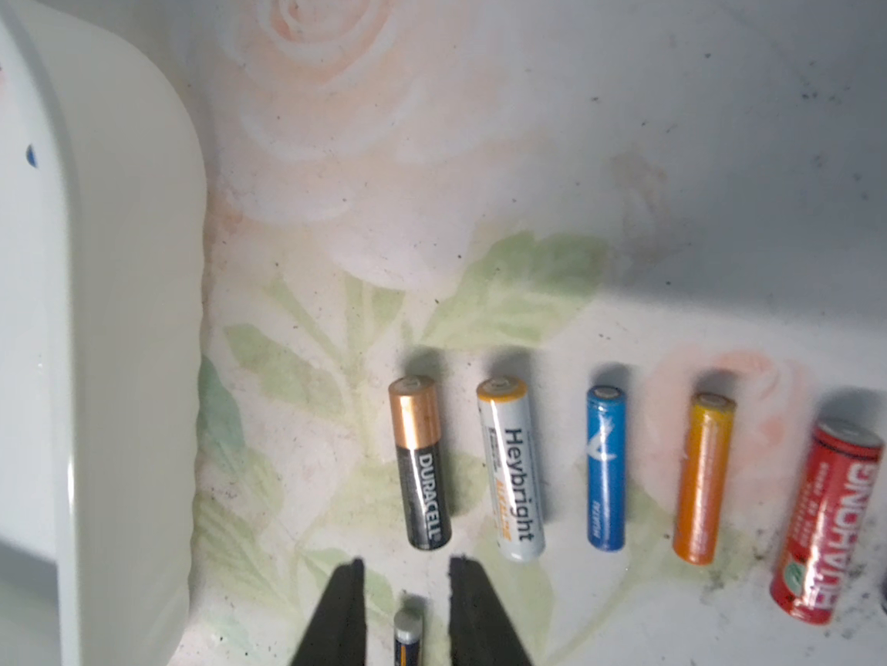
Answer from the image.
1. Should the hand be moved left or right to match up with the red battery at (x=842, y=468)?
right
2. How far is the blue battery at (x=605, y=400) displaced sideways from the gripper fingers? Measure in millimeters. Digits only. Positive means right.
56
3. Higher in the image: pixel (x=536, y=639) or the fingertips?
the fingertips
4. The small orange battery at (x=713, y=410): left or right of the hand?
right
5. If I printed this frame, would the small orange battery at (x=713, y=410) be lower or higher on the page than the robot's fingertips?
higher
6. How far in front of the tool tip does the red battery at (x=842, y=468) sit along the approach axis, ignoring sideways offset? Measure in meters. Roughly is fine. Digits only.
0.03
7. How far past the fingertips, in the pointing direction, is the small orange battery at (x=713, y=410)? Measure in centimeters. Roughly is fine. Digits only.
4
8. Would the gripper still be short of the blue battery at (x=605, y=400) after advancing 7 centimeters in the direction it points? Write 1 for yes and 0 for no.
0
